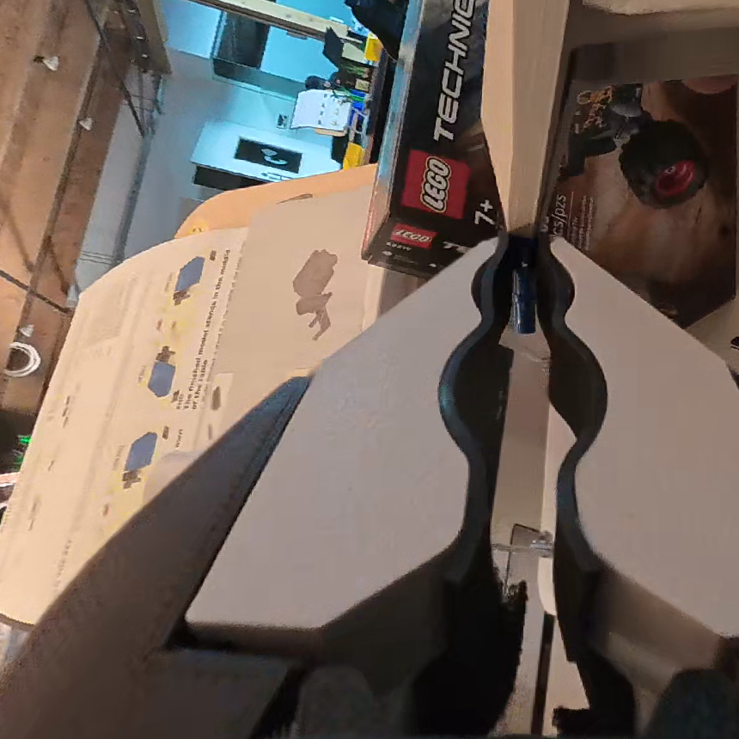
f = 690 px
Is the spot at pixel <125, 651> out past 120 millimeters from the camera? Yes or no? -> No
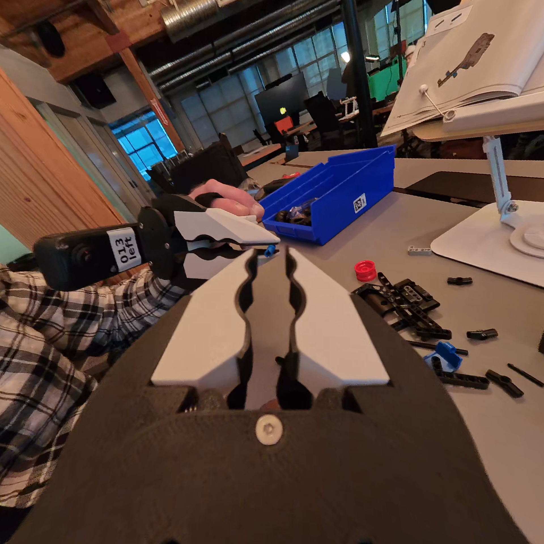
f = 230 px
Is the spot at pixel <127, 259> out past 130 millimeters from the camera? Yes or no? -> Yes
